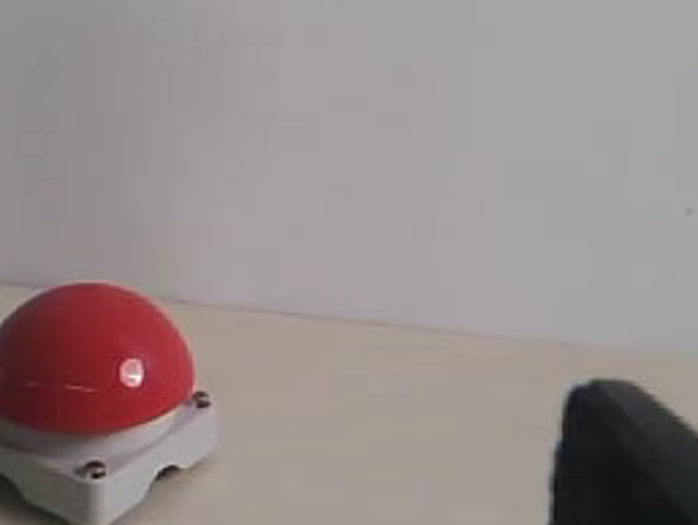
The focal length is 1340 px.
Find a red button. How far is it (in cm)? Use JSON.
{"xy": [85, 360], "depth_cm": 52.6}
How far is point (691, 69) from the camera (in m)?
0.640
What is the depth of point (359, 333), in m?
0.697
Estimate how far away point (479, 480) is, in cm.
56.6
